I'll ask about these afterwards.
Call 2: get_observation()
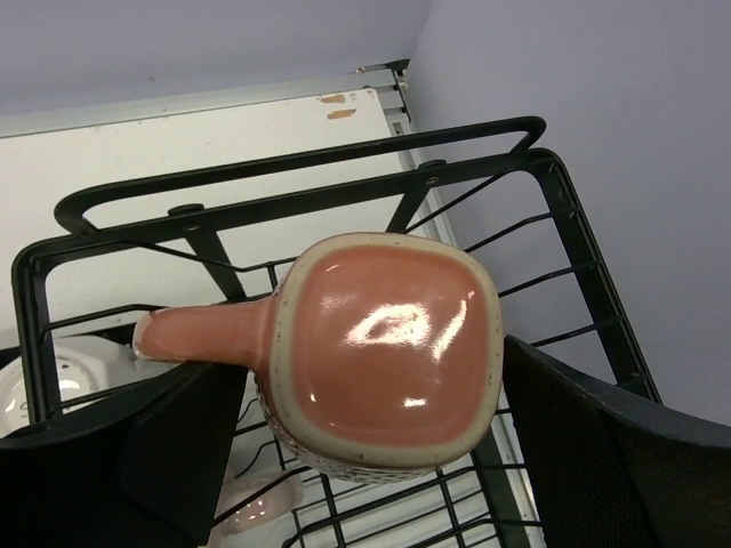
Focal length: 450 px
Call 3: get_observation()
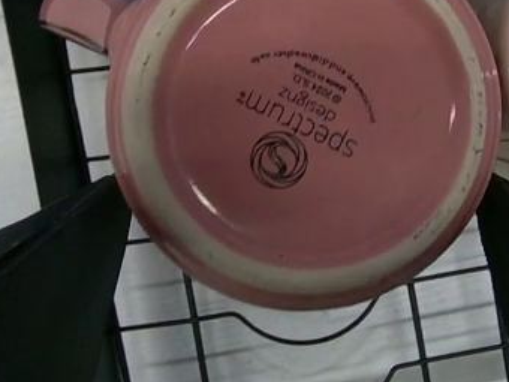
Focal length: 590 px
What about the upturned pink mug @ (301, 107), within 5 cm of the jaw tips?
Yep.

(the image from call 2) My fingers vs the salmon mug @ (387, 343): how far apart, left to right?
0.4 cm to the right.

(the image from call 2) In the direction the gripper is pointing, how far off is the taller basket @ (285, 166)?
About 3.8 cm.

